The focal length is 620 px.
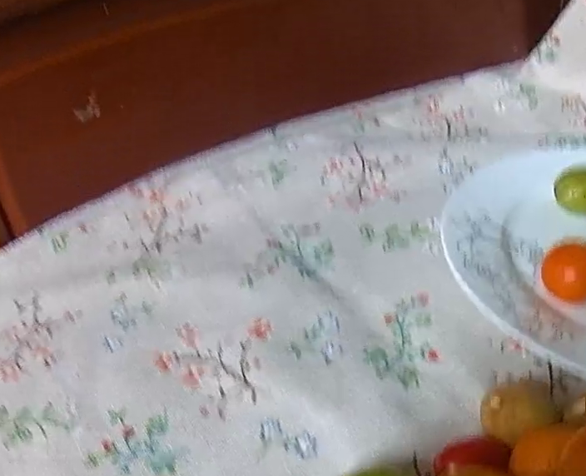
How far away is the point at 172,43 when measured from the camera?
342 mm

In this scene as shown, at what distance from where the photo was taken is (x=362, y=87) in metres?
0.424

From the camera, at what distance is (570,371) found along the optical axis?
235 millimetres

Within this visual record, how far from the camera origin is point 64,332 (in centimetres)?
29.5

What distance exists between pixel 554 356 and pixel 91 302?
0.224 metres

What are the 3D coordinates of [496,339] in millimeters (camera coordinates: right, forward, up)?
(87, 255, -43)

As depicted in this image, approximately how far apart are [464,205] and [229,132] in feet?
0.516

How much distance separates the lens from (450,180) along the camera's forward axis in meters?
0.364

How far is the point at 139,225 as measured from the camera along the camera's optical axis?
0.355 meters

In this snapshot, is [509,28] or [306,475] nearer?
[306,475]

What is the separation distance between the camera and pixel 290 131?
406mm

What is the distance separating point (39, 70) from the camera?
1.021 ft

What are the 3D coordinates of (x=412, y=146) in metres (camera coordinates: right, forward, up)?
(0.072, 0.380, 0.058)

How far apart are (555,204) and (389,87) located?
157mm

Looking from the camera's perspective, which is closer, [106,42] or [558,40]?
[106,42]

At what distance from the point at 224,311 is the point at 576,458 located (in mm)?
182

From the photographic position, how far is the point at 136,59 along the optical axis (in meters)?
0.337

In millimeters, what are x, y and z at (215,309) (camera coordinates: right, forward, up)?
(-37, 292, -33)

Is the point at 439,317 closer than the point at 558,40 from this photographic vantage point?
Yes

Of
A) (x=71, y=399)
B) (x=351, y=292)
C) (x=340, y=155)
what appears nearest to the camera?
(x=71, y=399)

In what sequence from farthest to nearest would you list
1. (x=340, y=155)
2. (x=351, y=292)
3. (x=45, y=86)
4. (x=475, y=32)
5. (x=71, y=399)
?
(x=475, y=32) > (x=340, y=155) > (x=45, y=86) > (x=351, y=292) > (x=71, y=399)

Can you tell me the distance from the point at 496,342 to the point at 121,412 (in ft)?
0.536

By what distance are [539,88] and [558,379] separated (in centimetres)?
29.8
